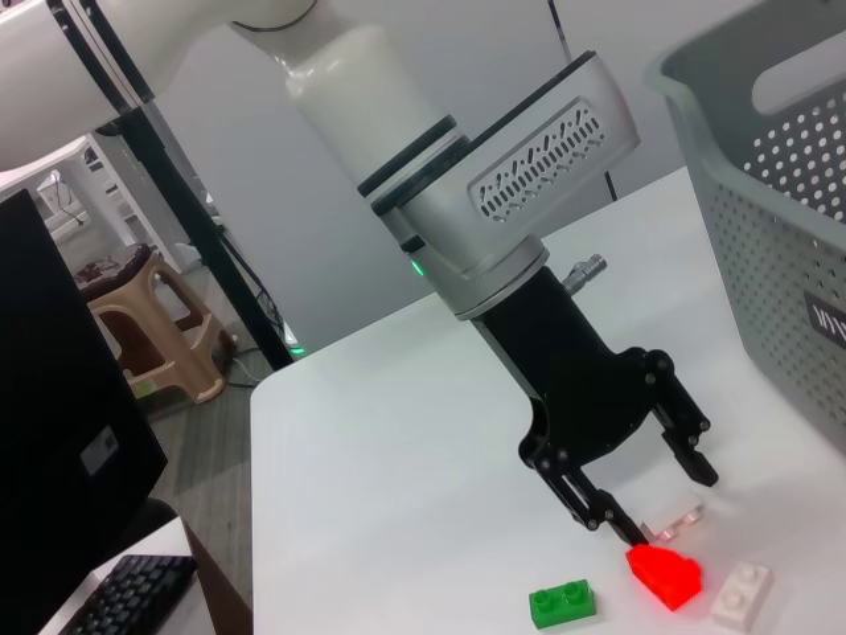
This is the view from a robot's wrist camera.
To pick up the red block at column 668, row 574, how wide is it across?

0.9 in.

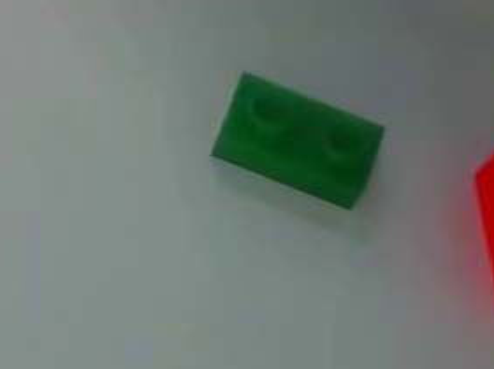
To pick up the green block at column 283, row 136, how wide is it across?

0.7 in.

